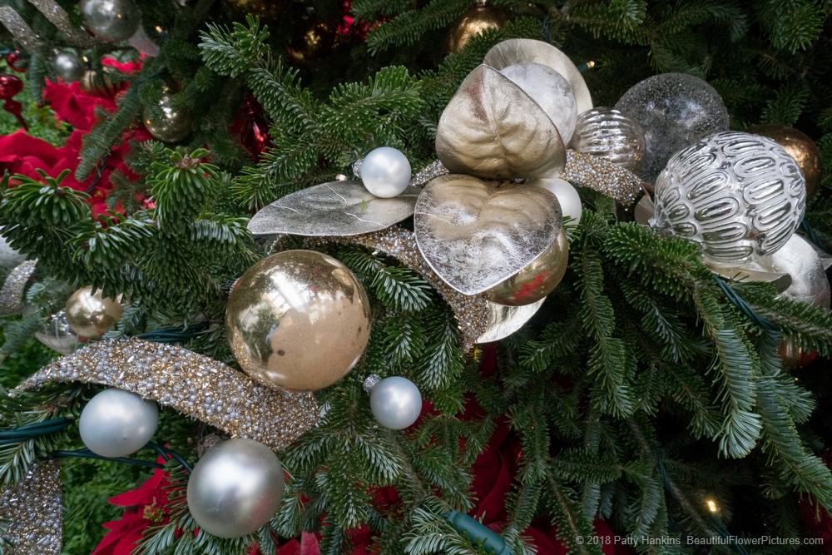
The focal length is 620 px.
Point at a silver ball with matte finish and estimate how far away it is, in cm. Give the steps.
Position in the image: (235, 488)
Edges: (202, 530), (268, 448)
Size in the image = √((268 - 202)² + (530 - 448)²) = 105 px
Real size ≈ 6.8 cm
Distance = focal length · real size / size in the image = 620 · 6.8 / 105 = 40.2 cm
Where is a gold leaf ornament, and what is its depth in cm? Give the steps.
Position in the image: (497, 131)
Edges: (448, 106), (564, 165)
Size in the image = √((564 - 448)² + (165 - 106)²) = 130 px
Real size ≈ 10.1 cm
Distance = focal length · real size / size in the image = 620 · 10.1 / 130 = 48.2 cm
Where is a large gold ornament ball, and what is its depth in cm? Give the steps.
Position in the image: (297, 320)
Edges: (225, 329), (368, 312)
Size in the image = √((368 - 225)² + (329 - 312)²) = 144 px
Real size ≈ 9.7 cm
Distance = focal length · real size / size in the image = 620 · 9.7 / 144 = 41.8 cm
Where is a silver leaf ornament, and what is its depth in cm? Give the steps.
Position in the image: (334, 211)
Edges: (249, 221), (415, 203)
Size in the image = √((415 - 249)² + (221 - 203)²) = 167 px
Real size ≈ 12.9 cm
Distance = focal length · real size / size in the image = 620 · 12.9 / 167 = 47.9 cm
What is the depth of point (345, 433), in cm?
50.3
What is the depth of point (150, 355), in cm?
41.9
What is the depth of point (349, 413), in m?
0.513
